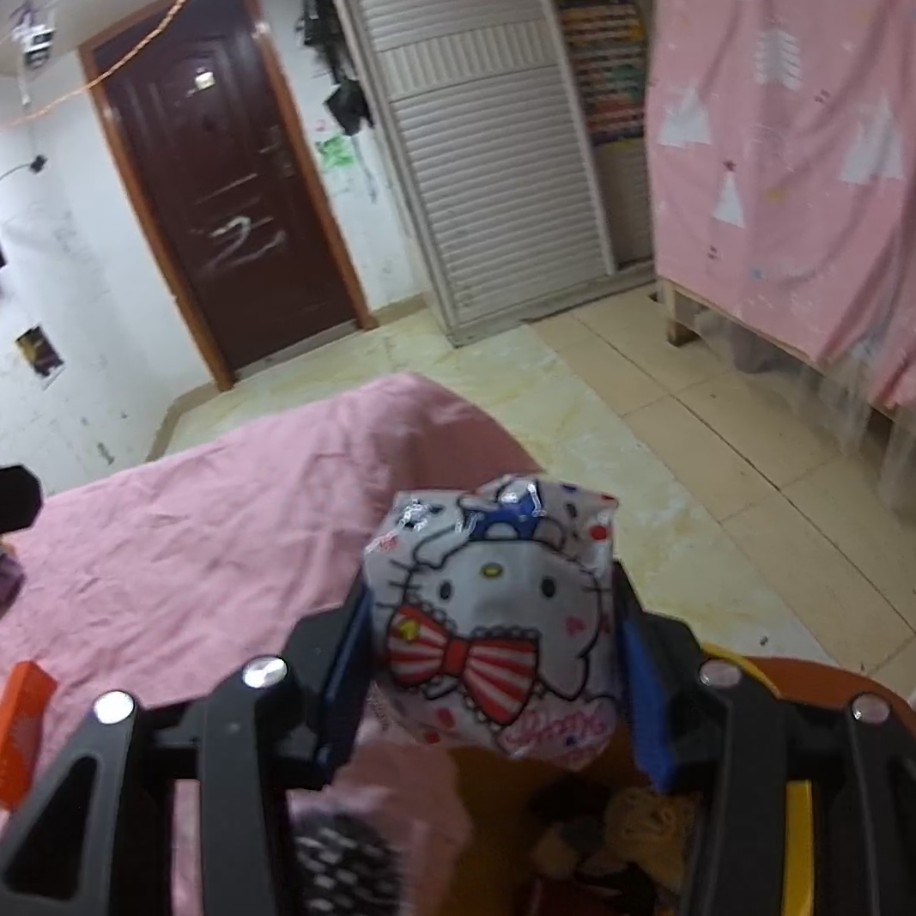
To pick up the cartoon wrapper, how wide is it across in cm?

4.5 centimeters

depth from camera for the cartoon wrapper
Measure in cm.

8.6 centimeters

